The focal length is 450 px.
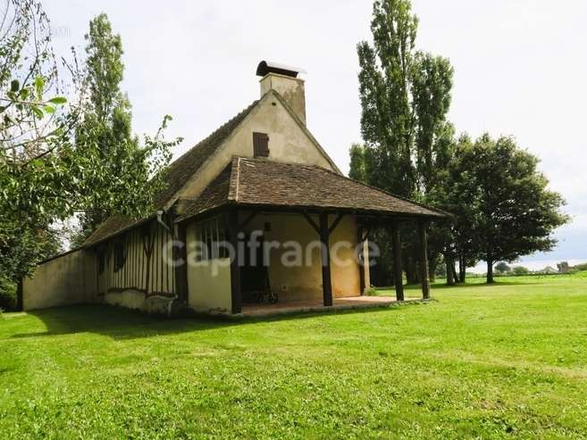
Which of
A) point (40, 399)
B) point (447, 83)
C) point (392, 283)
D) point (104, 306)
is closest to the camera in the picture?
point (40, 399)

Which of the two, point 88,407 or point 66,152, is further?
point 66,152

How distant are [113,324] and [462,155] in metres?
23.7

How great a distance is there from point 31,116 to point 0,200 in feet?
4.82

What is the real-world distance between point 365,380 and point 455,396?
85 centimetres

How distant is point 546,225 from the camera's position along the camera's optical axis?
2623 centimetres

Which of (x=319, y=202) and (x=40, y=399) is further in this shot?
(x=319, y=202)

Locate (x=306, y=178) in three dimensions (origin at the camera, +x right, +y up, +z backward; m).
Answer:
(0.34, 1.17, -12.54)

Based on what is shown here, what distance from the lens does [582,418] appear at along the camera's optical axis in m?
3.36

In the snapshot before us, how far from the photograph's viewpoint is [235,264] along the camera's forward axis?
9.75 m

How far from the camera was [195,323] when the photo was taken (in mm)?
9617

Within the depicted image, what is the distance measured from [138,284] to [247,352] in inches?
386

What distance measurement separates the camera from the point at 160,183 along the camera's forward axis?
843 cm

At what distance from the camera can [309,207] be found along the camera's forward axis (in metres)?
10.2

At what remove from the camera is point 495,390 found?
13.3 feet

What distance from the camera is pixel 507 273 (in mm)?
44676

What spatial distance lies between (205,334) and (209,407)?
4.20 m

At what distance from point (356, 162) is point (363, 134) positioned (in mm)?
11142

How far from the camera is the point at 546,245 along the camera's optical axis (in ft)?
87.3

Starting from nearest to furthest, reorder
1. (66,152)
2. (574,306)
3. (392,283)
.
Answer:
(66,152), (574,306), (392,283)

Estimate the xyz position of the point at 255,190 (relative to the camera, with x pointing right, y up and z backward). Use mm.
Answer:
(-876, 685, -10352)

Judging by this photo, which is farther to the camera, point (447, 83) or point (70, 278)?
point (447, 83)

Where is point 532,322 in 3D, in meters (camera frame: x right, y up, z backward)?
(4.07, -1.76, -7.86)
